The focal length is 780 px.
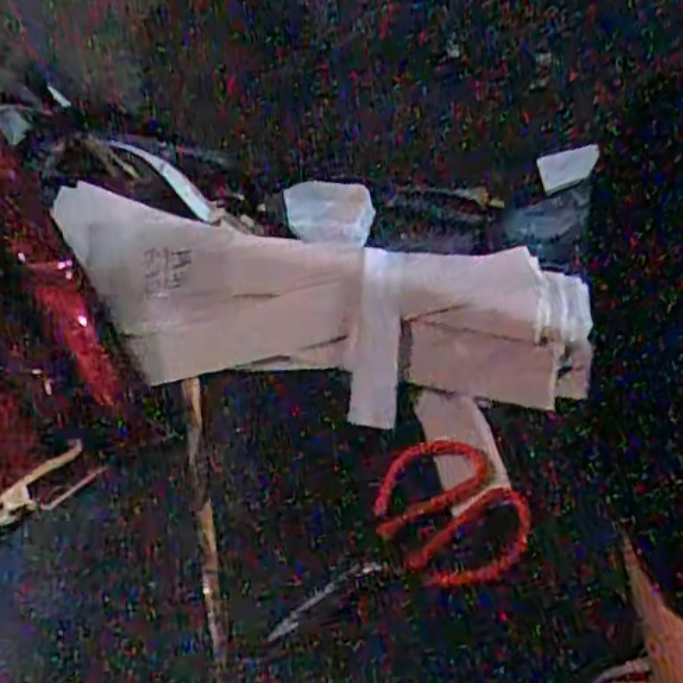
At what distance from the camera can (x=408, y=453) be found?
649 millimetres

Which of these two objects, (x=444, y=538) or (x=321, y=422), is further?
(x=321, y=422)

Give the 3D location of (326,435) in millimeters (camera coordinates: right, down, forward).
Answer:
(-13, 79, 662)

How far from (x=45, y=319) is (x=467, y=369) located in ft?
1.166

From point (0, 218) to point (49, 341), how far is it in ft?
0.356

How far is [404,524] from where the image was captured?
0.613 m

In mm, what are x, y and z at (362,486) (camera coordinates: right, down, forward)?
(17, 119, 645)

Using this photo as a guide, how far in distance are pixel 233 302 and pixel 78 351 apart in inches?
5.40

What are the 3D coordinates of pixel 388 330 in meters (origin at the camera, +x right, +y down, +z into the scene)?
(0.042, -0.010, 0.687)

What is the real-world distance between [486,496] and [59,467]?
332 millimetres

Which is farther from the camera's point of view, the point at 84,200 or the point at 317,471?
the point at 84,200

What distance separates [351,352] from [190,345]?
5.45 inches

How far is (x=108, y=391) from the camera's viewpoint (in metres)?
0.659

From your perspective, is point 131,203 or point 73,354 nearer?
point 73,354

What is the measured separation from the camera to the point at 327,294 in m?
0.697

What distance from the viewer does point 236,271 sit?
704 mm

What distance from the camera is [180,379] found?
0.657 m

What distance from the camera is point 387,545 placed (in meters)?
0.604

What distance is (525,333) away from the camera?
690 mm

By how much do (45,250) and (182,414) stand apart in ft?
0.588

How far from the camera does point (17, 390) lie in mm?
632
